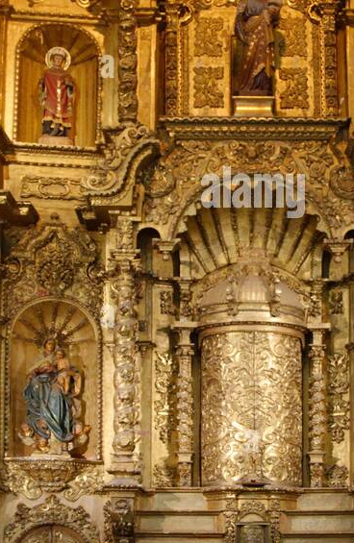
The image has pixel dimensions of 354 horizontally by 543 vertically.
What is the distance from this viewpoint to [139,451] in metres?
17.3

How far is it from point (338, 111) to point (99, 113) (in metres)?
2.94

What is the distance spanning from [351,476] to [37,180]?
5145 mm

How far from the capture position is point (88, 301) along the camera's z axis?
18089 millimetres

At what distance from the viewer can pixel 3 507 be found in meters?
17.4

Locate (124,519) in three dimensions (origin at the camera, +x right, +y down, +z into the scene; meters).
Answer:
(-0.57, 2.73, 16.71)

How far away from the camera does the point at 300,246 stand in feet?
59.6

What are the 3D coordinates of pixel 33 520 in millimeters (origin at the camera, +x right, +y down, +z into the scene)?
(-1640, 2848, 17393)

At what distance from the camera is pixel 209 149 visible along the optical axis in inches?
698

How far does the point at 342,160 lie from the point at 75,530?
5.30 metres

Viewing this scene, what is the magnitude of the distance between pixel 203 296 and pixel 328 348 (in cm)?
162

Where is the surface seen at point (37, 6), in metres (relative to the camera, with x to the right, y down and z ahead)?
(-1.73, -3.29, 18.68)

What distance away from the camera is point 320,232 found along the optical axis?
1779 centimetres

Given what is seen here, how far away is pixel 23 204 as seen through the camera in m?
17.7

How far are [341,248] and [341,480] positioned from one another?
2.70 metres

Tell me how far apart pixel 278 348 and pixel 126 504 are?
2.53 metres

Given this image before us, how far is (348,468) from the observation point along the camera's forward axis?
17.6 meters

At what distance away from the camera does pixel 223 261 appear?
18.3 meters
